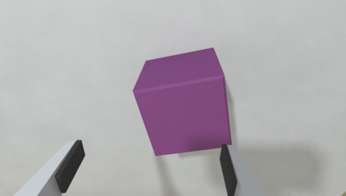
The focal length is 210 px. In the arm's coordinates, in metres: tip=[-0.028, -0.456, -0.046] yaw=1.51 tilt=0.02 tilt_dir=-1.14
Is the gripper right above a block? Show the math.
Block: at (184, 102)
Going straight down, the gripper lands at: (159, 110)
Error right in the image ~ 0.015 m
Error up in the image ~ 0.006 m
Image right, in the arm's axes = (cos(yaw), sin(yaw)) = (cos(1.51), sin(1.51)) = (0.061, 0.998)
Image up, in the arm's axes = (-sin(yaw), cos(yaw)) = (-0.998, 0.061)
Move = error right * image right + error up * image up = 0.015 * (0.061, 0.998) + 0.006 * (-0.998, 0.061) = (-0.005, 0.015) m
Target = tip + move = (-0.028, -0.456) + (-0.005, 0.015) = (-0.033, -0.441) m
Distance to move = sqrt((-0.005)**2 + 0.015**2) = 0.016 m
Lined up (within 0.02 m)? 0.016 < 0.02, so yes
